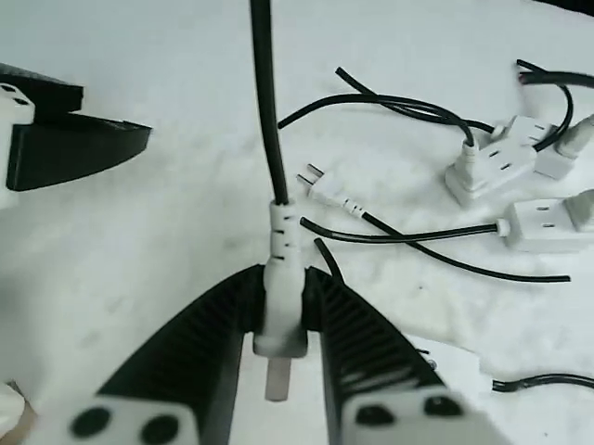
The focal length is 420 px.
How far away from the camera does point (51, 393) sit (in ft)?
0.785

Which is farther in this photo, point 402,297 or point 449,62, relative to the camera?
point 449,62

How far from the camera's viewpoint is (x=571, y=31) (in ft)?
1.196

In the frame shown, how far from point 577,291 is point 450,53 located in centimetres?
22.0

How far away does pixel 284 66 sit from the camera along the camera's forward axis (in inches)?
14.43

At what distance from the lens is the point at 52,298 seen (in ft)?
0.886

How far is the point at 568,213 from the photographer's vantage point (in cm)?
25.4

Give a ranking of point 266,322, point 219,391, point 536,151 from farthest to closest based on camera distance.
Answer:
1. point 536,151
2. point 266,322
3. point 219,391

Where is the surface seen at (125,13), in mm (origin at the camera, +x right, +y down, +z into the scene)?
(-180, -209, 419)

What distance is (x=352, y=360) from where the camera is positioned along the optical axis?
9.4cm

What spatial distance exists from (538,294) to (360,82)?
0.211 metres

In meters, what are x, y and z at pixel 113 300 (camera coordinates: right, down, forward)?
(-0.122, 0.049, 0.266)

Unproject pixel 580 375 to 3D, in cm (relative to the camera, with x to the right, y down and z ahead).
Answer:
(14.7, 8.2, 22.4)

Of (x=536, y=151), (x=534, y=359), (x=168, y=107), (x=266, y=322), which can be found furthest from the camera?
(x=168, y=107)

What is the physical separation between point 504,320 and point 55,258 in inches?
11.43

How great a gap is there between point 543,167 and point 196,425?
28.5 centimetres

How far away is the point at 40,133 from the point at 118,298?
0.155 meters

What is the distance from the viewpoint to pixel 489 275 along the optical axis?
10.07 inches

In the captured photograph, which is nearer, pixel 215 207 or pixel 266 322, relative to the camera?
pixel 266 322

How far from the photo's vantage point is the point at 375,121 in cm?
32.8

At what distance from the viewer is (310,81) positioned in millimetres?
356

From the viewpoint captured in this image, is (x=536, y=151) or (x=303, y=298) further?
(x=536, y=151)

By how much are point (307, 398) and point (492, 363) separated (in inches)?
4.08
